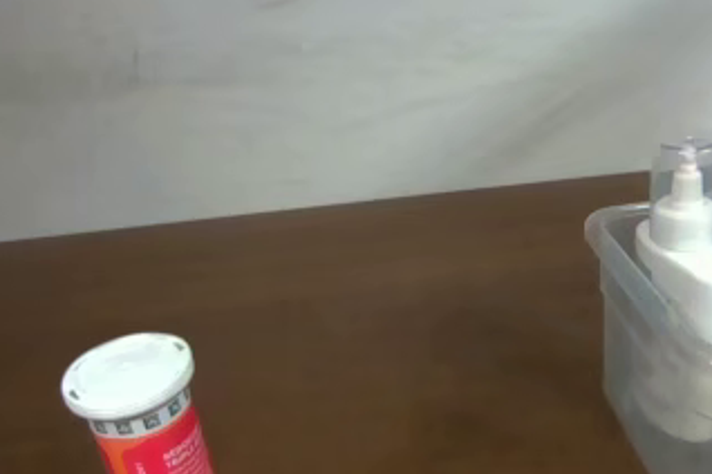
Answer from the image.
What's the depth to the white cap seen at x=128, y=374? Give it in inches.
7.8 in.

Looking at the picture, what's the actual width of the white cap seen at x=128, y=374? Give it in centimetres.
3.4 cm.

